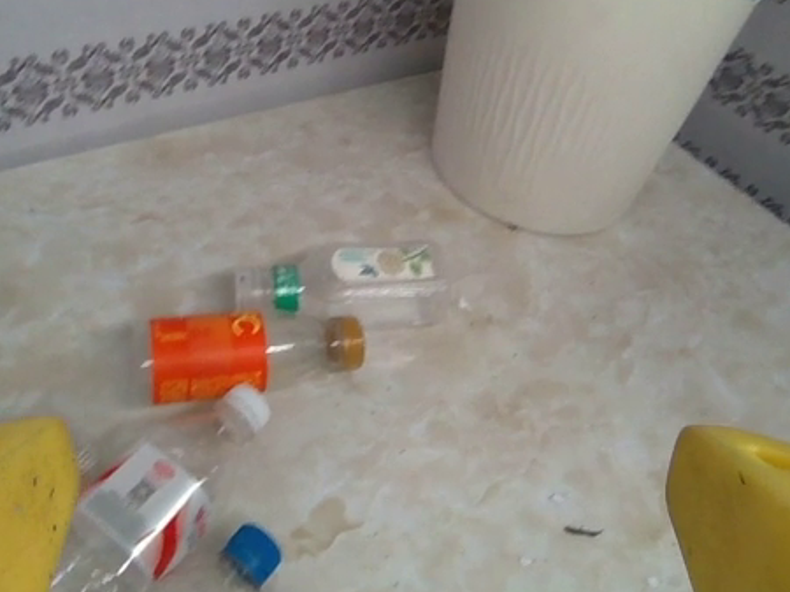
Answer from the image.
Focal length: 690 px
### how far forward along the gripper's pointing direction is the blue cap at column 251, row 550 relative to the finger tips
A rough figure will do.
19 cm

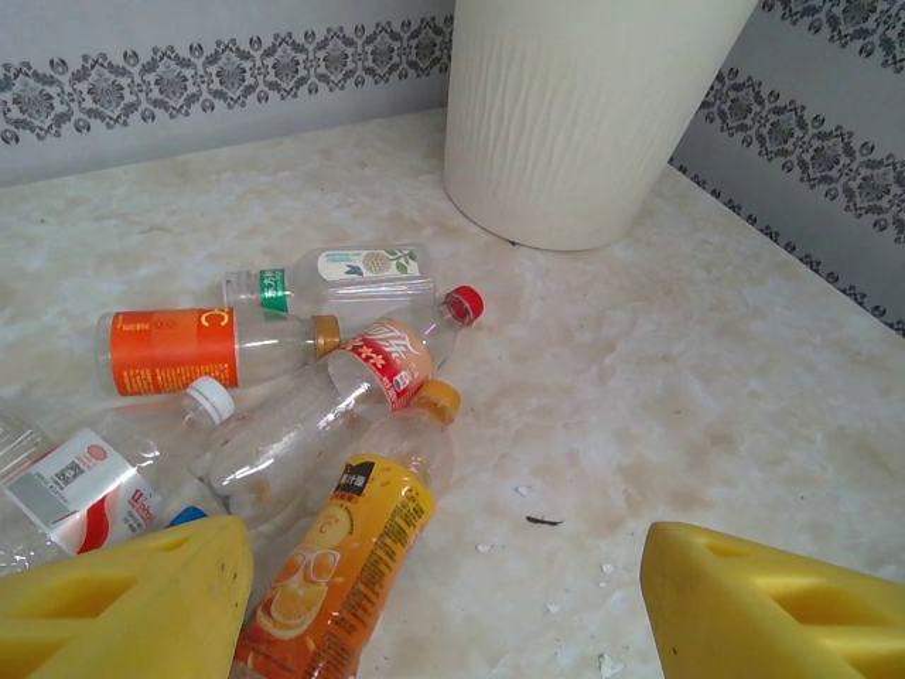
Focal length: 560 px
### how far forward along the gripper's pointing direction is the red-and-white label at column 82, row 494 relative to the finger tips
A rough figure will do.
15 cm

